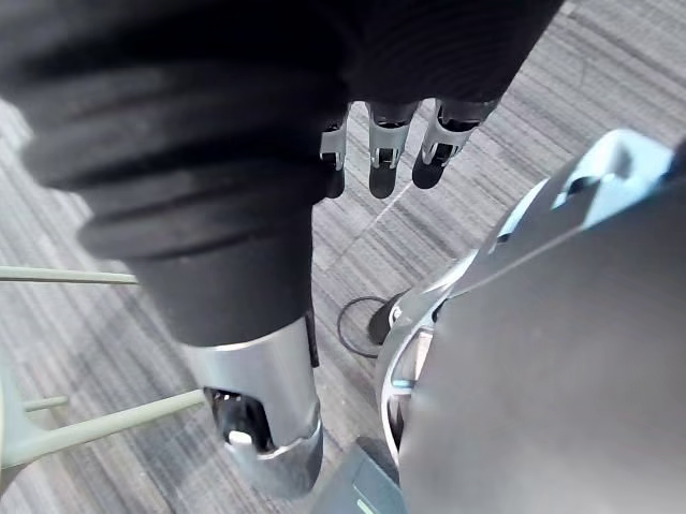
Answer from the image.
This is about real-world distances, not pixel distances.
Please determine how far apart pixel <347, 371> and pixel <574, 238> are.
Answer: 0.571 m.
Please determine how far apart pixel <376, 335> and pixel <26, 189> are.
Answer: 1.068 m.
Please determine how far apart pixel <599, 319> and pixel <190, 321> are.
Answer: 0.068 m.
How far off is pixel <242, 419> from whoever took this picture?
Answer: 0.068 m.
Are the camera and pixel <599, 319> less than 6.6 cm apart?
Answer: Yes.
